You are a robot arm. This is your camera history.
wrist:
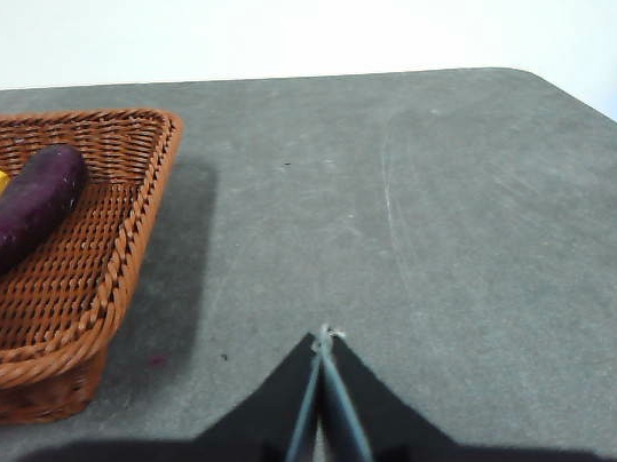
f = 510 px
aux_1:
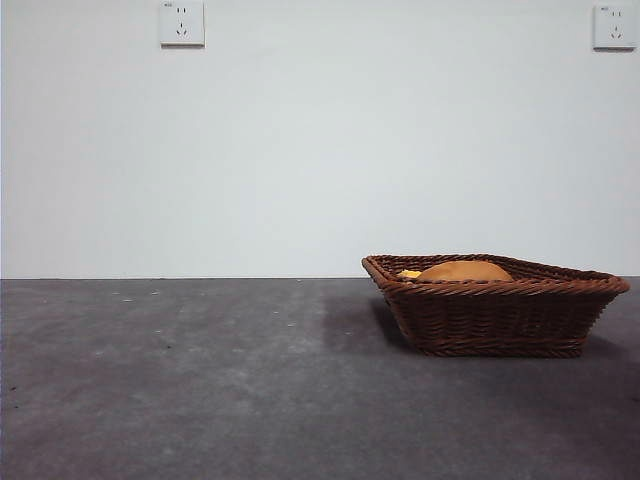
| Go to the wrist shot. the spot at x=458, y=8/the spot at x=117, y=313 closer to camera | the spot at x=117, y=313 |
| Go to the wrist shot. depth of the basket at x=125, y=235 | 0.278 m |
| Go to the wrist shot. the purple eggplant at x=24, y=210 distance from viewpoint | 0.337 m |
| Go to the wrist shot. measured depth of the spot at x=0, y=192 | 0.367 m |
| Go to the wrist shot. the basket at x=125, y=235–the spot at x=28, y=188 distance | 0.122 m |
